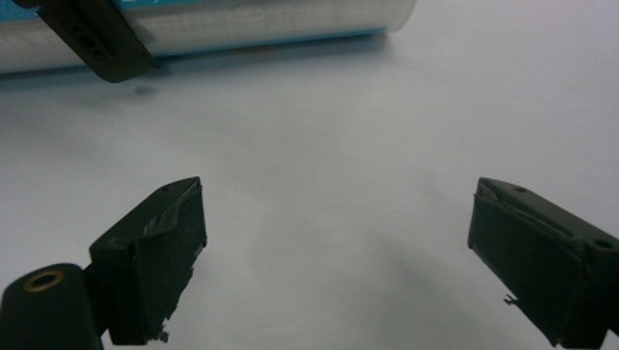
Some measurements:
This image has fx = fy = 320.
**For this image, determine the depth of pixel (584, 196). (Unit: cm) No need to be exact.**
14 centimetres.

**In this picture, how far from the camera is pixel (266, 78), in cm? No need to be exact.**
16 centimetres.

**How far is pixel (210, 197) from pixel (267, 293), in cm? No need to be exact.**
4 centimetres.

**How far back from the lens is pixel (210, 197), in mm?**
128 millimetres.

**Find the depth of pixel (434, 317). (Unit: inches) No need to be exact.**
4 inches.

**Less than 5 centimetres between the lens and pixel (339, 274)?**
No.

